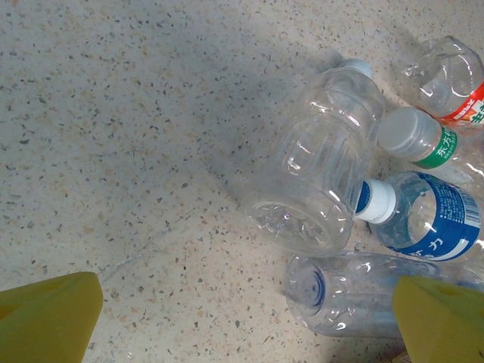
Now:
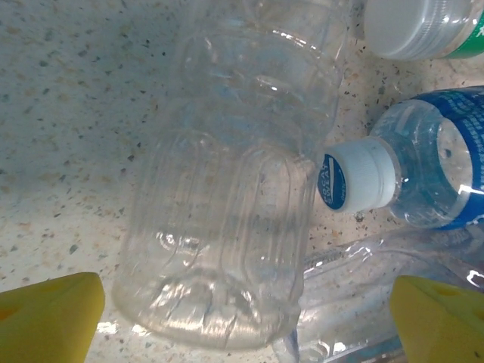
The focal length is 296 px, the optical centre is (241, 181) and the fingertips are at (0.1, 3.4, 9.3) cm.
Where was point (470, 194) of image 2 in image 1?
[429, 229]
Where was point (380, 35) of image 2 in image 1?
[386, 139]
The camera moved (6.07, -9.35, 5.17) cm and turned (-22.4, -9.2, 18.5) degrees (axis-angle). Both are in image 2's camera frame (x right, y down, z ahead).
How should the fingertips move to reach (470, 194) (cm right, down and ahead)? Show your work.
Match in image 1: (429, 229)
Lens distortion: small
With the camera's turn undone = (429, 229) rotated by (22.4, 9.2, -18.5) degrees = (504, 27)
Disparity in y = 27 - 194 = -167 px
Pixels from centre = 27 - 181 = -154 px
Depth = (focal length * move down - pixels from centre * move ahead) / disparity = (296 * (-9.35) - (-154) * 5.17) / (-167) = (-2767.6 - (-796.18)) / (-167) = -1971.42 / (-167) = 11.8 cm
Right of the camera ≈ 9.3 cm
Down from the camera ≈ 0.6 cm
Offset = (right, down, depth) - fingertips = (9.3, 0.6, 11.8) - (0.1, 3.4, 9.3) = (9.2, -2.8, 2.5) cm
Between the fingers? no
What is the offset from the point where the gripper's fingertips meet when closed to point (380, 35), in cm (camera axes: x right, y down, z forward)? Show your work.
Match in image 1: (386, 139)
Lens distortion: small
With the camera's turn undone = (386, 139) rotated by (22.4, 9.2, -18.5) degrees = (437, -76)
Disparity in y = -76 - 35 = -111 px
Pixels from centre = -76 - 181 = -257 px
Depth = (focal length * move down - pixels from centre * move ahead) / disparity = (296 * (-9.35) - (-257) * 5.17) / (-111) = (-2767.6 - (-1328.69)) / (-111) = -1438.91 / (-111) = 13.0 cm
Right of the camera = (x - centre x) * depth / focal length = (380 - 241) * 13.0 / 296 = 6.1 cm
Down from the camera = (y - centre y) * depth / focal length = (35 - 181) * 13.0 / 296 = -6.4 cm
Offset = (right, down, depth) - fingertips = (6.1, -6.4, 13.0) - (0.1, 3.4, 9.3) = (6.0, -9.8, 3.7) cm
Between the fingers? no
